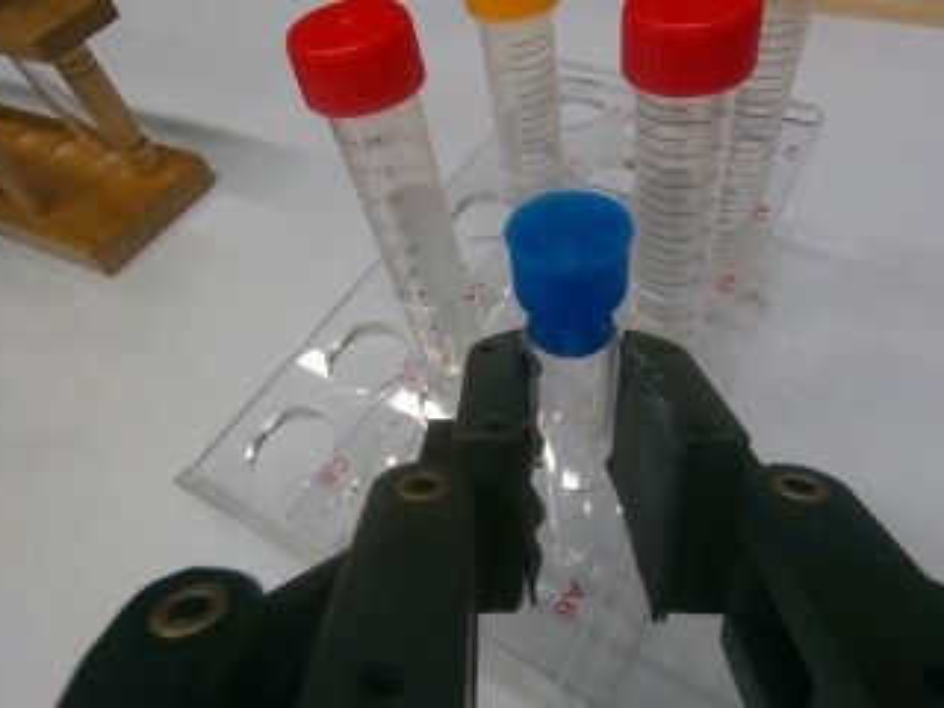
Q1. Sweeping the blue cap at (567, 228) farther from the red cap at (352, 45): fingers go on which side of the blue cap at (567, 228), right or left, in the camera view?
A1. Left

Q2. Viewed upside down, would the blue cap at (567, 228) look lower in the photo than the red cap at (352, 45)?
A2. No

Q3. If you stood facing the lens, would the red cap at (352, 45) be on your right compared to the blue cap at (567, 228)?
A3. Yes

